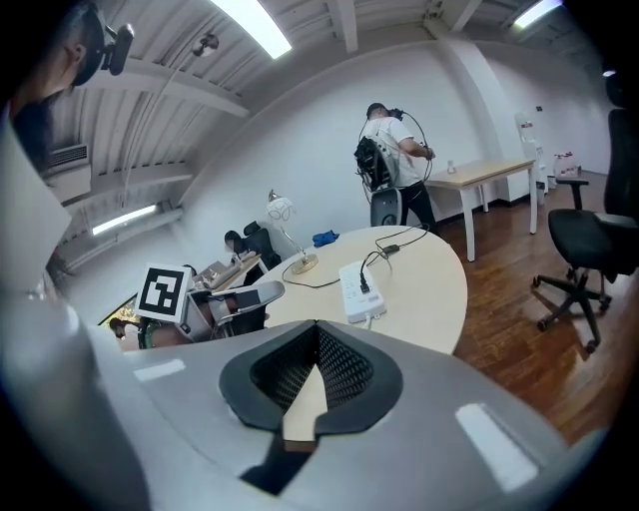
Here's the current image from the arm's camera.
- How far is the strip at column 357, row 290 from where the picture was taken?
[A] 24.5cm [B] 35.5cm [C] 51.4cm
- B
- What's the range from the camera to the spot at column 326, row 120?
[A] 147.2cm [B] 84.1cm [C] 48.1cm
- A
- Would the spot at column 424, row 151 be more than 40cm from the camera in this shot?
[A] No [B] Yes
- B
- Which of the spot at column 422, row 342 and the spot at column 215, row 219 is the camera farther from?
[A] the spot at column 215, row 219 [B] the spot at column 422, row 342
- A
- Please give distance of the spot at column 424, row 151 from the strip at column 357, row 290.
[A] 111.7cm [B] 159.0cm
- A
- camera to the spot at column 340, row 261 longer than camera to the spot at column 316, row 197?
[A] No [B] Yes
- A
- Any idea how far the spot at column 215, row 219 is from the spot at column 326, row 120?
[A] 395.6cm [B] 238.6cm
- B
